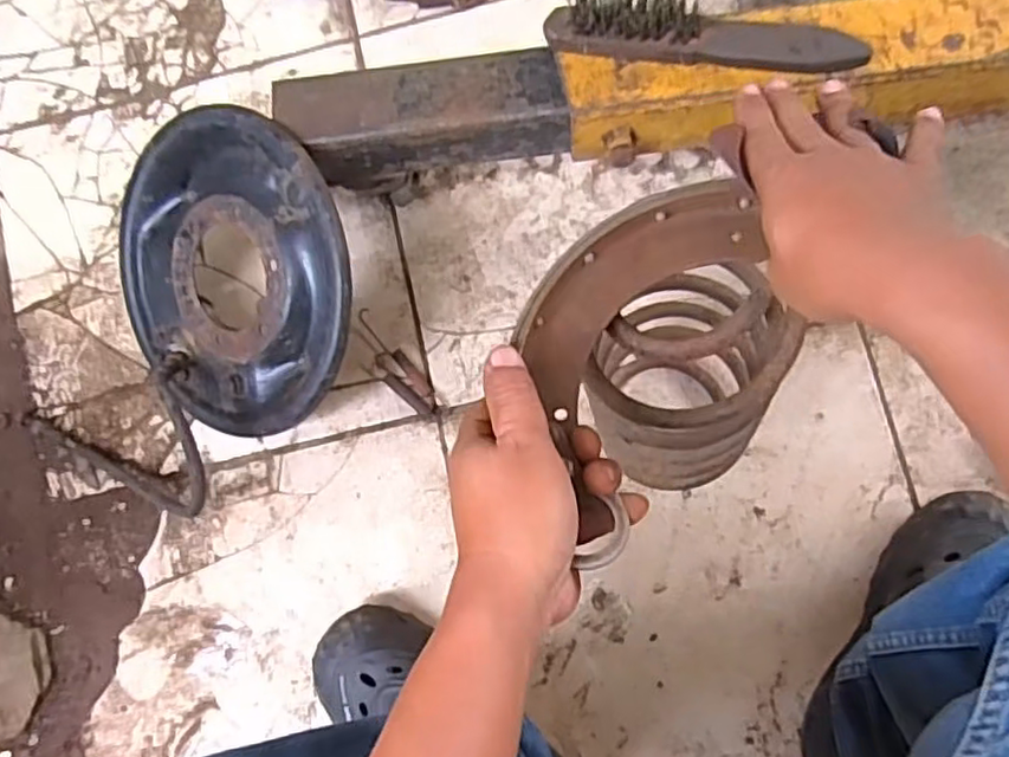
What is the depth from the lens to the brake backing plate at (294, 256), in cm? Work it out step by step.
Edges: (237, 105), (237, 438)
Real span across the line of sight ≈ 28.7 cm
Apparent span = 438 − 105 = 333 px
Focal length ≈ 770 px
Depth = focal length × real span ÷ apparent span = 770 × 28.7 ÷ 333 = 66.4 cm
